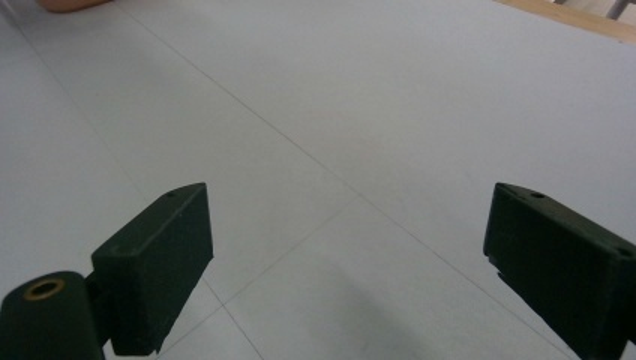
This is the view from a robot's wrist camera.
what is distance of the spot at [125, 51] to the camera
It's roughly 291 mm from the lens.
Where along the depth axis is the spot at [546, 161], counting from the camera?
201 mm, roughly.
Depth of the spot at [248, 126] from the viewer?
About 226 mm.
quick q: the spot at [612, 344] farther from cam than the spot at [306, 122]? (Y/N)
N
What's the depth to the spot at [29, 260]?
164 mm.
What is the distance between the camera and the spot at [237, 168]?
Depth: 202 mm.
